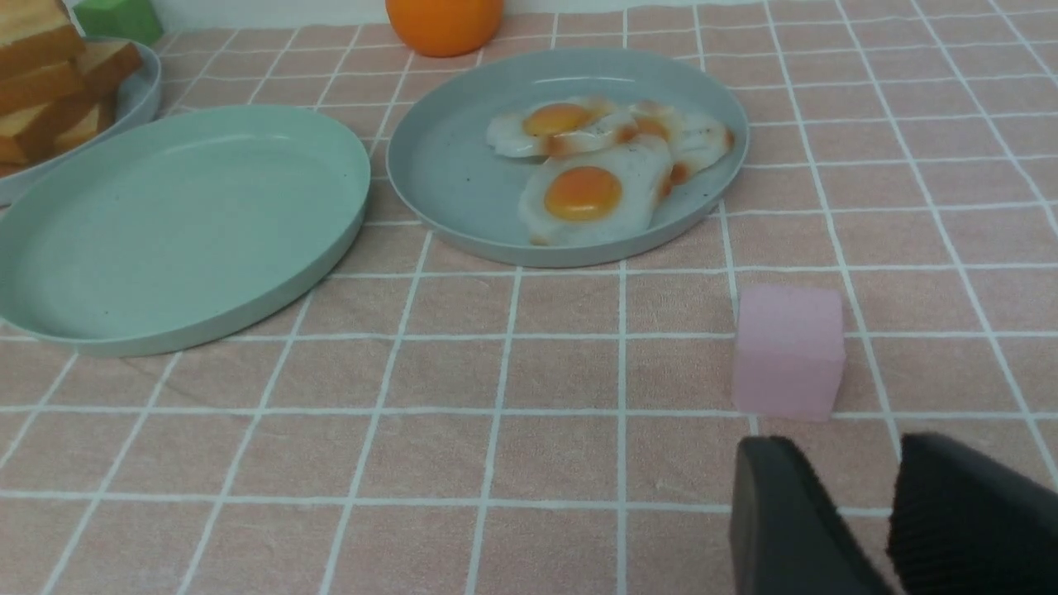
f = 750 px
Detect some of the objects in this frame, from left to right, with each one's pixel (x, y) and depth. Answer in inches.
- toast slice: [28, 135]; 16.6 in
- toast slice: [44, 85]; 17.0 in
- toast slice: [102, 115]; 17.9 in
- blue-gray plate: [139, 97]; 18.9 in
- green plate: [178, 232]; 15.2 in
- blue-gray plate: [440, 164]; 16.0 in
- fried egg: [573, 125]; 15.6 in
- fried egg: [612, 193]; 14.0 in
- fried egg: [697, 141]; 15.1 in
- pink block: [790, 354]; 9.9 in

